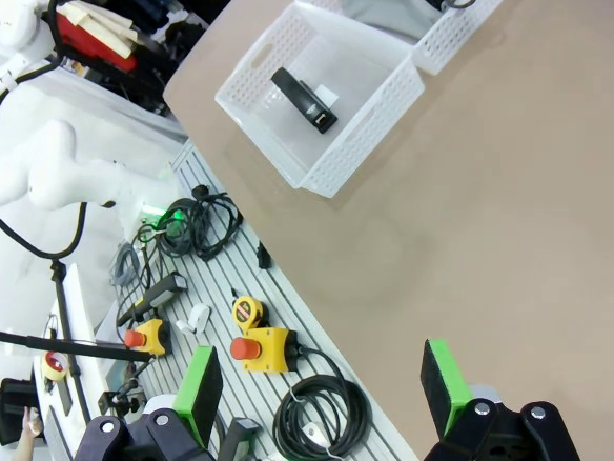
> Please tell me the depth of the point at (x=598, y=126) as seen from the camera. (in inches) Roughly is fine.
It's 12 inches away.
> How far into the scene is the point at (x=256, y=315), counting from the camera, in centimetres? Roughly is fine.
That's 66 centimetres.
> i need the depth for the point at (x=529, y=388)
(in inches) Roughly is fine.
12 inches.
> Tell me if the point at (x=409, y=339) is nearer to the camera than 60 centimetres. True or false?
True.
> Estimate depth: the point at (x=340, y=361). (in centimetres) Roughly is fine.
58 centimetres from the camera.
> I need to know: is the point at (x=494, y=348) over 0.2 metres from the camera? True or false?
True.
